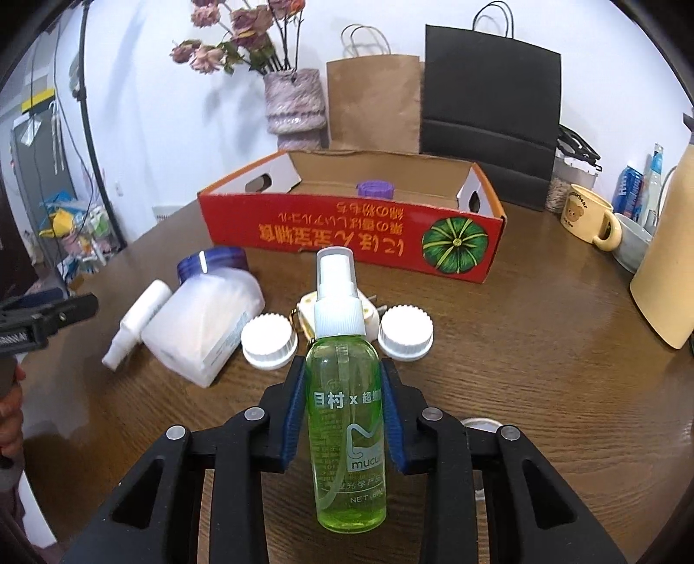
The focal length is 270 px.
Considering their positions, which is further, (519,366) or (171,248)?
(171,248)

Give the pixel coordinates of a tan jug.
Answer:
[669, 264]

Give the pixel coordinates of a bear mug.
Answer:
(590, 221)

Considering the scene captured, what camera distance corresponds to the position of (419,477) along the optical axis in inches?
4.50

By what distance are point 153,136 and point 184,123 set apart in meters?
0.235

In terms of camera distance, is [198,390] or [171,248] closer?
[198,390]

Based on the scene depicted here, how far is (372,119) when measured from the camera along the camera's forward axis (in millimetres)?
449

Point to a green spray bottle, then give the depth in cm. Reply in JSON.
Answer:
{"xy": [345, 415], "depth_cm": 9.4}

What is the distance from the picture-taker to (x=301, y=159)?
428 mm

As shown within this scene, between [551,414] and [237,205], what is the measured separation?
0.339 m

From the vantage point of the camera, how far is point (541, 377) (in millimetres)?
151

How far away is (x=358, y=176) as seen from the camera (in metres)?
0.421

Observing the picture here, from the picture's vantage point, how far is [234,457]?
55 millimetres

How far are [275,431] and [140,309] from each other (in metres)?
0.201

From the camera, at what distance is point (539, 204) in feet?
1.243

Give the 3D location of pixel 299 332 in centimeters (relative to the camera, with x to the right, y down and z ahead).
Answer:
(-3.3, 2.9, 19.7)

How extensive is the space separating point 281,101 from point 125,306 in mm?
466

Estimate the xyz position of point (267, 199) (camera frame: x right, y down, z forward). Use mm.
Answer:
(-75, -92, 241)

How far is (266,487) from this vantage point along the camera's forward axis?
11.3 centimetres

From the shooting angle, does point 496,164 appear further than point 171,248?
Yes
